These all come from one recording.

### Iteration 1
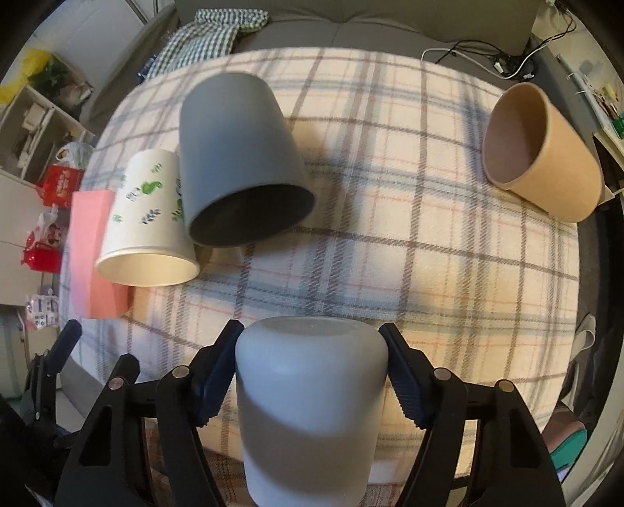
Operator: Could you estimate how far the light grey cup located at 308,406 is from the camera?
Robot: Around 7.1 cm.
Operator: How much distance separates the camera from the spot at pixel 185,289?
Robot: About 15.8 cm from the camera.

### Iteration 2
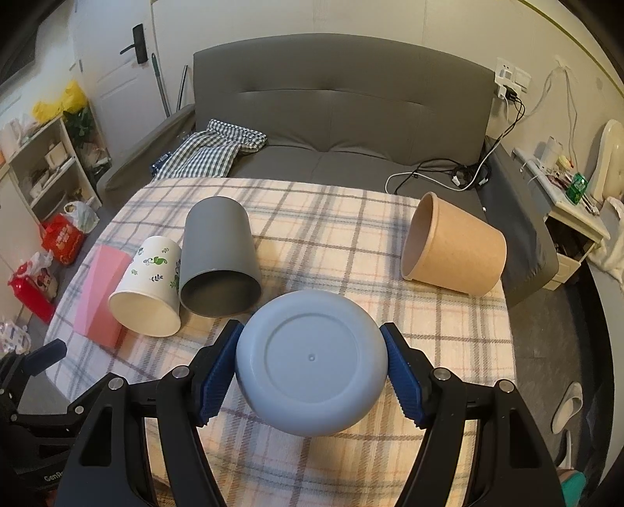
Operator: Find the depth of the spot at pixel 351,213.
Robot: Depth: 29.6 cm.
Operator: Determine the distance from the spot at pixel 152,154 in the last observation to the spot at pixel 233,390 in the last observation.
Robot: Estimated: 92.6 cm.
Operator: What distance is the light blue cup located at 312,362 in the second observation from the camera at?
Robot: Somewhere near 8.7 cm.
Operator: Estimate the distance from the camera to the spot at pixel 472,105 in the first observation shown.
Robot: About 15.4 cm from the camera.
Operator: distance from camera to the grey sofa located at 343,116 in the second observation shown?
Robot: 71.2 cm or so.
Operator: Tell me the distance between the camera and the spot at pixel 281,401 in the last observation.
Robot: Somewhere near 7.7 cm.
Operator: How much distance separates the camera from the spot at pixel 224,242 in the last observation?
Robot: Its depth is about 17.9 cm.
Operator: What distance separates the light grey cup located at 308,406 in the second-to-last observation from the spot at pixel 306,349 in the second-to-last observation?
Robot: Approximately 2.1 cm.
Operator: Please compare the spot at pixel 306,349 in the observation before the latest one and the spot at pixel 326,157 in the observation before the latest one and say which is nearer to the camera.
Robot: Pretty sure it's the spot at pixel 306,349 in the observation before the latest one.
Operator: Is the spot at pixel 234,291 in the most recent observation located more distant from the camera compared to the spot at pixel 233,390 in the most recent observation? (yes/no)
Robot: yes
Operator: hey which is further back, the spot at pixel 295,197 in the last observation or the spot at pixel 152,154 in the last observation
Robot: Farther: the spot at pixel 152,154 in the last observation
